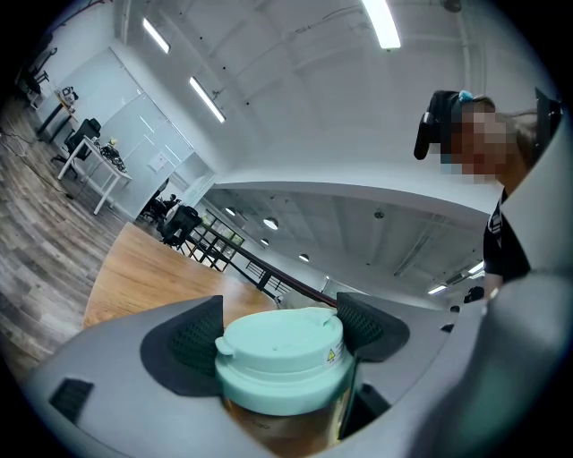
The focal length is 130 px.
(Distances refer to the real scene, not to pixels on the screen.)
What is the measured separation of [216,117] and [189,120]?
30.65 inches

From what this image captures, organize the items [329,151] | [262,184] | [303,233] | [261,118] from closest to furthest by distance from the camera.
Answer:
[329,151] → [262,184] → [261,118] → [303,233]

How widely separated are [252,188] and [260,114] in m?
1.930

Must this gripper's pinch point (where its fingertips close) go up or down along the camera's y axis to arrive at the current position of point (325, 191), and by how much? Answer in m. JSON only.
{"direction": "up", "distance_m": 0.547}

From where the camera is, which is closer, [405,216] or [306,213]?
[405,216]

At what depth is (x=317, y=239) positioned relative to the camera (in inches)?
274.54

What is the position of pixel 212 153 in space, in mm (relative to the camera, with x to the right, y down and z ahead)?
(-2099, -2241, 3402)

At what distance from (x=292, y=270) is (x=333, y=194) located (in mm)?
6007

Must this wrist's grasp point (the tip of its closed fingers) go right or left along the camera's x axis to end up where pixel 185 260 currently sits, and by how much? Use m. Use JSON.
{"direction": "left", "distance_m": 0.527}

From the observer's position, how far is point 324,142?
2.227 metres

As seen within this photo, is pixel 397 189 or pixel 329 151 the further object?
pixel 329 151

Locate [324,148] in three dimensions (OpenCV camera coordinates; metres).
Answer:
(0.701, -1.400, 2.094)

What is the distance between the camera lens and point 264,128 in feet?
9.811

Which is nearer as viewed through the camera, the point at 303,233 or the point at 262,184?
the point at 262,184

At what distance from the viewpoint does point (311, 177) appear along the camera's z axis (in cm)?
176.0

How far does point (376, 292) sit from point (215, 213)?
8413 mm

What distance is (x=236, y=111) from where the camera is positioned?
2.785 metres

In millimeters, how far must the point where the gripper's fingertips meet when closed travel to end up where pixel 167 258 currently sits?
636

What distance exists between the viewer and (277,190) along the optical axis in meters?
2.276

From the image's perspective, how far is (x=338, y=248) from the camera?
21.237 ft

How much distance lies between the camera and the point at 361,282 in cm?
570.7

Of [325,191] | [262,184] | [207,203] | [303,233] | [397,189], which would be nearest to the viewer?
[397,189]

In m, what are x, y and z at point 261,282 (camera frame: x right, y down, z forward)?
(-0.215, 0.513, 1.251)

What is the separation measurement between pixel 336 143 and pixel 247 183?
6.128 feet

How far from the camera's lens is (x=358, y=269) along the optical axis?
6025 millimetres

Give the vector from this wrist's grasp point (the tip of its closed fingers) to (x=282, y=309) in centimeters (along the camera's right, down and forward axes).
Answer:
(-1.8, 44.4, 66.1)

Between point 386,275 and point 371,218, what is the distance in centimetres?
369.8
